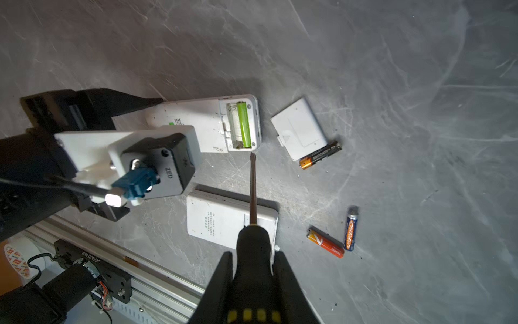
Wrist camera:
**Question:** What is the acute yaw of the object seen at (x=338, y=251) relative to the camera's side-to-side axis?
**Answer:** 25°.

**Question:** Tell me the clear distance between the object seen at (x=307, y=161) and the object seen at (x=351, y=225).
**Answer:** 6 cm.

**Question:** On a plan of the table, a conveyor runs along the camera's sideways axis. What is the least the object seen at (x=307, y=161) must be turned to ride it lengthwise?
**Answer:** 34°.

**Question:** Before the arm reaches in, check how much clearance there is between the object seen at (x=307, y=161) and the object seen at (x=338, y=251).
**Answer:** 7 cm.

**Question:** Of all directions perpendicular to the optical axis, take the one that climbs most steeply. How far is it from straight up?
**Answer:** 67°.

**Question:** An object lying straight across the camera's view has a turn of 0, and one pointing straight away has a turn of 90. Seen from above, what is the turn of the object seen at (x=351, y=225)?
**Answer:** 88°.

